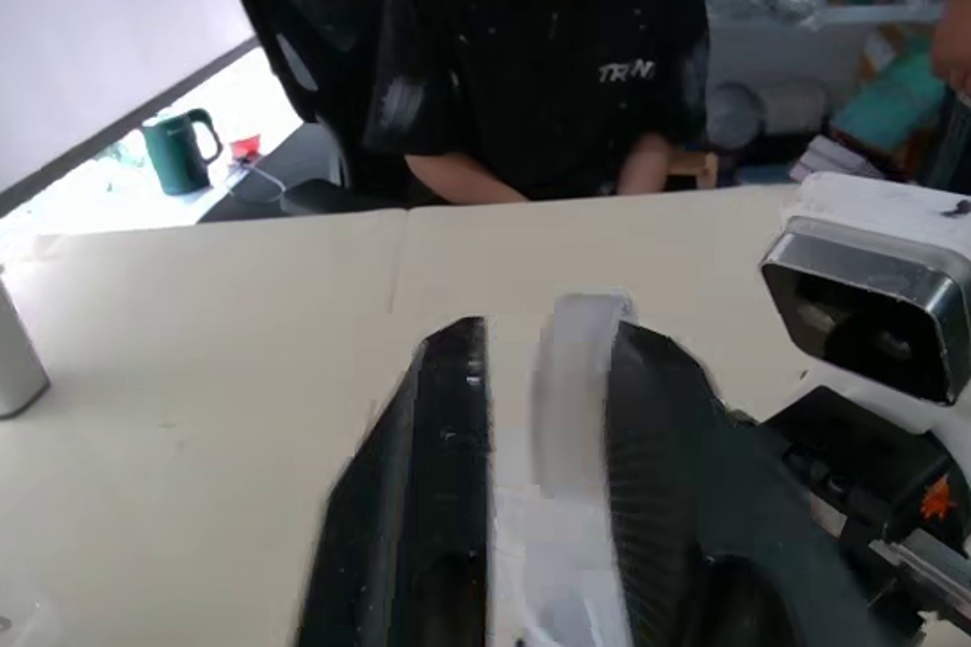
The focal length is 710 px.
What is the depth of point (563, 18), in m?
0.917
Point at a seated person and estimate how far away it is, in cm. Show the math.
Pixel: (558, 38)
Edge pixels: (382, 31), (708, 31)
Size in pixels = 708 - 382 = 326 px
True size ≈ 46.4 cm
Distance from the camera = focal length × true size / size in pixels = 710 × 46.4 / 326 = 101.1 cm
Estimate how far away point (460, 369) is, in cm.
8.1
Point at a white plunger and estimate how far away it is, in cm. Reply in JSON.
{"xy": [576, 391], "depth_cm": 9.6}
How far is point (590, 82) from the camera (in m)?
0.968
